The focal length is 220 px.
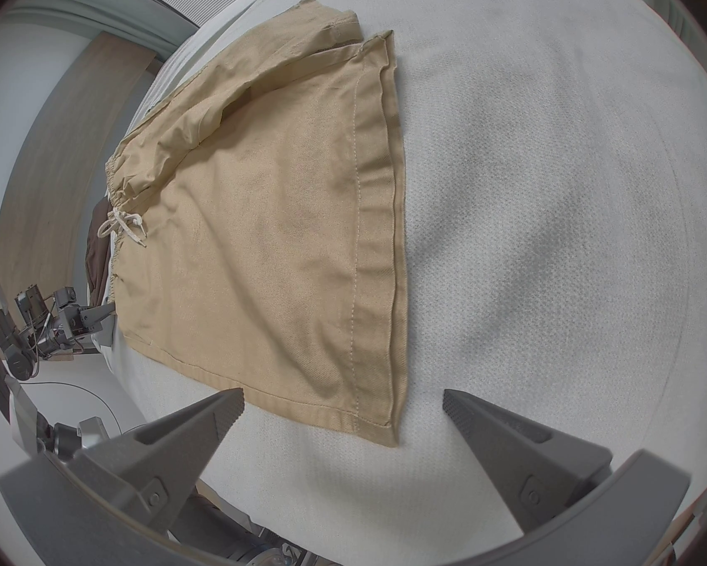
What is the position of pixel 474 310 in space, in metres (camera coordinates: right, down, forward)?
(0.051, 0.011, 0.083)

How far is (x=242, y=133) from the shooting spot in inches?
6.04

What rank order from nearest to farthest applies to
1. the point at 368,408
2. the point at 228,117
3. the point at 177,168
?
the point at 368,408, the point at 228,117, the point at 177,168

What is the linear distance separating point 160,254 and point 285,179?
21.2 centimetres

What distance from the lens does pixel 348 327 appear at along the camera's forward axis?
106mm

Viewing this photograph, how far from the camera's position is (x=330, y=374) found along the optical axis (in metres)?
0.108

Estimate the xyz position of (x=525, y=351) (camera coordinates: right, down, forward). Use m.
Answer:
(0.071, 0.028, 0.073)

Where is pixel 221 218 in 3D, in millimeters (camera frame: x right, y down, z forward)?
(-109, -54, 158)

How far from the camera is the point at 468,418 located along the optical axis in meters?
0.069

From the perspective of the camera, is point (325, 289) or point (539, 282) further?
point (325, 289)

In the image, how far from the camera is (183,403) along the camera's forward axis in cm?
17.2

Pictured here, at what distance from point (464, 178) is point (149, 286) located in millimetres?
355

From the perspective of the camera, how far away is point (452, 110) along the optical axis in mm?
88

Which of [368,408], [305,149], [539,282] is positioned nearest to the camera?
[539,282]

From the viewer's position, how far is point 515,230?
78mm

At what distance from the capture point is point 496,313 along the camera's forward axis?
0.080 metres

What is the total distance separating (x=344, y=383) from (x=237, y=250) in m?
0.118

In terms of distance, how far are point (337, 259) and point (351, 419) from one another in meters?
0.084

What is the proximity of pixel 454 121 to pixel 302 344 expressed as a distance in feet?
0.467

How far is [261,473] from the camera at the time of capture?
0.126 metres

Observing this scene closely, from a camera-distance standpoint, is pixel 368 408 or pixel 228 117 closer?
pixel 368 408

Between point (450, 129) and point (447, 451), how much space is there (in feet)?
0.506

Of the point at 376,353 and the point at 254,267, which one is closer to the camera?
the point at 376,353
